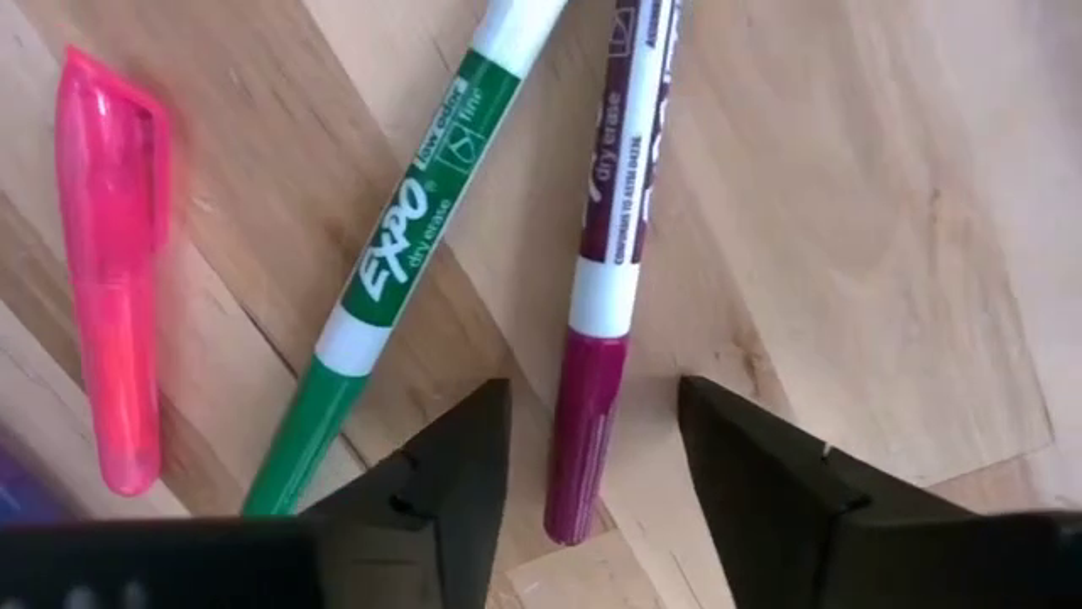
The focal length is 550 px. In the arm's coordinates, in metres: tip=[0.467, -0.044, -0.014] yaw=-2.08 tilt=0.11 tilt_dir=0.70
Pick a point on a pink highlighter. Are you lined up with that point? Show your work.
Pink highlighter: pixel (110, 117)
Spot straight below the gripper: (603, 398)
Error right in the image ~ -0.078 m
Error up in the image ~ 0.053 m
Image right, in the arm's axes = (cos(yaw), sin(yaw)) = (cos(-2.08), sin(-2.08)) = (-0.487, -0.873)
Image up, in the arm's axes = (-sin(yaw), cos(yaw)) = (0.873, -0.487)
Move = error right * image right + error up * image up = -0.078 * (-0.487, -0.873) + 0.053 * (0.873, -0.487) = (0.084, 0.042) m
Goal = tip + move = (0.467, -0.044) + (0.084, 0.042) = (0.551, -0.002) m
Length of the move = sqrt(0.084**2 + 0.042**2) = 0.094 m
Lined up (within 0.02 m)? 0.094 >= 0.02, so no
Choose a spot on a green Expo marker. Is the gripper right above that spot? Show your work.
Green Expo marker: pixel (362, 329)
Spot straight below the gripper: (603, 398)
Error right in the image ~ -0.040 m
Error up in the image ~ 0.020 m
Image right, in the arm's axes = (cos(yaw), sin(yaw)) = (cos(-2.08), sin(-2.08)) = (-0.487, -0.873)
Image up, in the arm's axes = (-sin(yaw), cos(yaw)) = (0.873, -0.487)
Move = error right * image right + error up * image up = -0.040 * (-0.487, -0.873) + 0.020 * (0.873, -0.487) = (0.037, 0.025) m
Goal = tip + move = (0.467, -0.044) + (0.037, 0.025) = (0.504, -0.019) m
Length of the move = sqrt(0.037**2 + 0.025**2) = 0.045 m
Lined up (within 0.02 m)? 0.045 >= 0.02, so no
